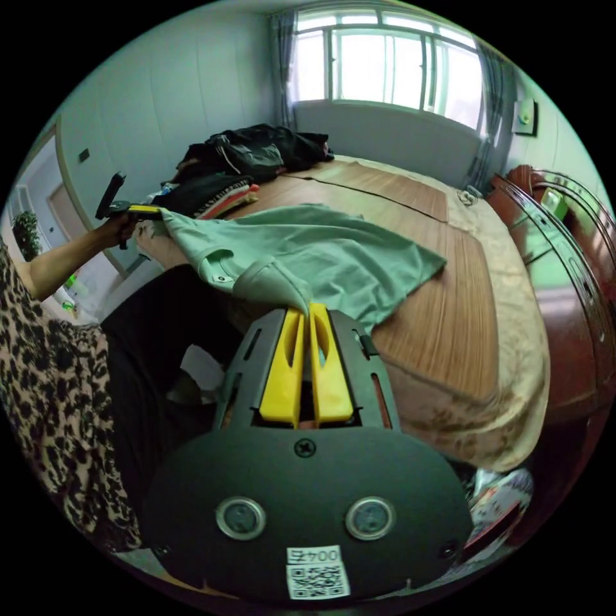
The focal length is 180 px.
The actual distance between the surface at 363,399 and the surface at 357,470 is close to 2.8 centimetres.
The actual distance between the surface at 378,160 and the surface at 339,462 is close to 244.2 centimetres.
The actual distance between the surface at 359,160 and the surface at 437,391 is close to 169.5 centimetres.
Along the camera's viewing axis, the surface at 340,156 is 120.6 centimetres out.
